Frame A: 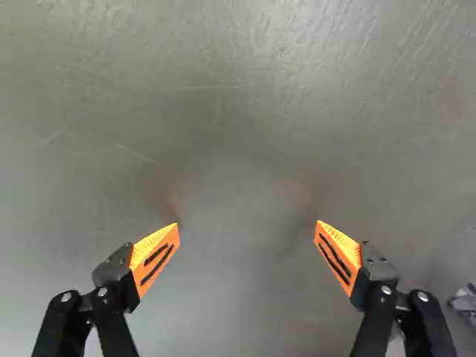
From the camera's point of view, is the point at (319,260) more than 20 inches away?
No
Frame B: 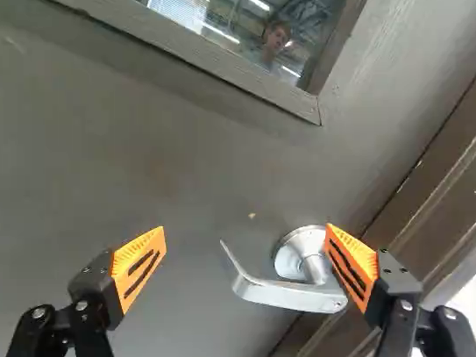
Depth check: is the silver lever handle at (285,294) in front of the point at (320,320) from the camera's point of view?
Yes
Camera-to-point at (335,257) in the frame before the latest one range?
5.6 inches
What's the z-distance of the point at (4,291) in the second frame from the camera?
8.4 inches
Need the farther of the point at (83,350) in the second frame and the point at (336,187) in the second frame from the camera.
The point at (336,187) in the second frame
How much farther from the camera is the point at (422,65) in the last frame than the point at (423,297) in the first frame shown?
4.0 inches
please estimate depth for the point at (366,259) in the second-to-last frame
4.6 inches
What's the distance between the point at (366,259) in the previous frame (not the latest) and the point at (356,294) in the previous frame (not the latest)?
0.9 inches
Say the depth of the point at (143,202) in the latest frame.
8.1 inches
